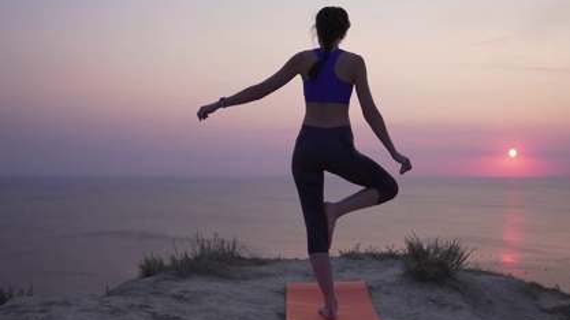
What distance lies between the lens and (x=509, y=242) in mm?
35199

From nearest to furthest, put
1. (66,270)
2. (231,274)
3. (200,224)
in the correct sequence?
(231,274), (66,270), (200,224)

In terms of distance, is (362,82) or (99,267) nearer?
(362,82)

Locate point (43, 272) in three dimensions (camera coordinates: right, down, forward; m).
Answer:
(-11.27, 5.27, 29.77)

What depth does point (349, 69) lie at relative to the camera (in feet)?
16.8

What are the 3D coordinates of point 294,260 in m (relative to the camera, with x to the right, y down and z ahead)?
(0.16, 1.63, 10.05)

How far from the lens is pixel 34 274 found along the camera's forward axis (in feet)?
96.2

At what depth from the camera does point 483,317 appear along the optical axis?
7070mm

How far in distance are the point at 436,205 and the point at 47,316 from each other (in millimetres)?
75752

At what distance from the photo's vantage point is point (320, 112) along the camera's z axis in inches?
203

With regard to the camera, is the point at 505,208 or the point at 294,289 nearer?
the point at 294,289

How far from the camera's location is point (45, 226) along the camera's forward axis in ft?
174

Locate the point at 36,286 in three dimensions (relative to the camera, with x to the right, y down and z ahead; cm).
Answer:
(-1002, 511, 2578)

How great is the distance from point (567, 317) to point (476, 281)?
1.22m

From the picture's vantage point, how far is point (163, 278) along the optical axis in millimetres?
8092

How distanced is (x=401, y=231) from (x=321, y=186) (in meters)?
35.2

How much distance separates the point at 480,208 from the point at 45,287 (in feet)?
198

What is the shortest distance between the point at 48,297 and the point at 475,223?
48.9 metres

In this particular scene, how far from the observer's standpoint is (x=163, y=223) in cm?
5498

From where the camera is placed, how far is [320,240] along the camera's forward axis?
5.26 meters

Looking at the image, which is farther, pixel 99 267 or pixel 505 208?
pixel 505 208

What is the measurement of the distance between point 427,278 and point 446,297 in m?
0.44

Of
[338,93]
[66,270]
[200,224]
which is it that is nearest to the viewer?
[338,93]
